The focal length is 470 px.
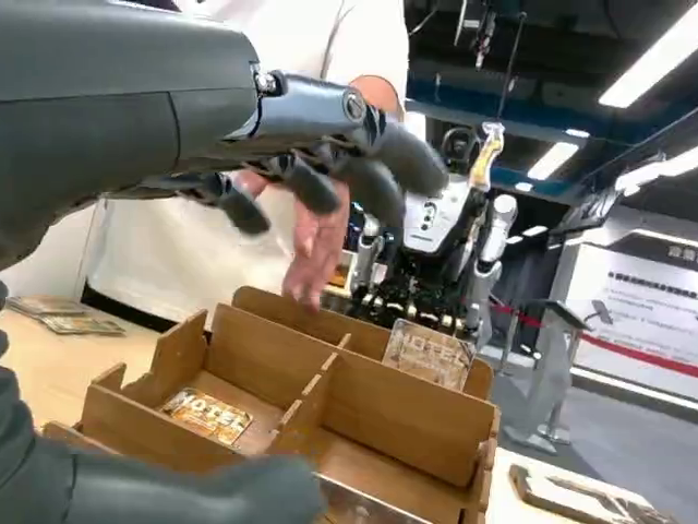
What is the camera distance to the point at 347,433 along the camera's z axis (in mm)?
288

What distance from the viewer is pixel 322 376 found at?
269mm

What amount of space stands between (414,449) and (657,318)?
6.19 m

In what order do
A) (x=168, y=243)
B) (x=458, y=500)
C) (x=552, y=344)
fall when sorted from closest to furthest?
(x=458, y=500) → (x=168, y=243) → (x=552, y=344)

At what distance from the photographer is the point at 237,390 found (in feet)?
1.02

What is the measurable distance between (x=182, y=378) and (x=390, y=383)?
13.6 cm

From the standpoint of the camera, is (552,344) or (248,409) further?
(552,344)

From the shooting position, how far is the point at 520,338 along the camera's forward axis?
568.5cm

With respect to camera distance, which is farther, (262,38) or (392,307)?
(392,307)

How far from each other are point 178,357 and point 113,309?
490 mm

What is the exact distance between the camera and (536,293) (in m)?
5.68

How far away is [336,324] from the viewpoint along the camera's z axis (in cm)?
32.6

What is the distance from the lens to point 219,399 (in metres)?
0.30

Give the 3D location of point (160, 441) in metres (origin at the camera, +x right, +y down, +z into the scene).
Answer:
(-0.089, 0.085, 0.215)

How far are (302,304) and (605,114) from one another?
438.2 centimetres

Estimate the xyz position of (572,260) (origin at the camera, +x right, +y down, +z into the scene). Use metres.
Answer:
(2.655, -0.020, 5.706)

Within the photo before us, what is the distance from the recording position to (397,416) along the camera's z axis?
27.7cm

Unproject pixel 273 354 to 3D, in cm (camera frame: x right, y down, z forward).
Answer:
(-5.1, 6.1, 30.7)

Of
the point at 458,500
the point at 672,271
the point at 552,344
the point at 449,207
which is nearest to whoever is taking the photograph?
the point at 458,500

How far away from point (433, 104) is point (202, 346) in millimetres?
4253

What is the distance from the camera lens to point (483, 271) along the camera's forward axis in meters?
1.96

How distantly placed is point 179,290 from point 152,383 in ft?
1.38

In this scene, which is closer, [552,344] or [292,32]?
[292,32]
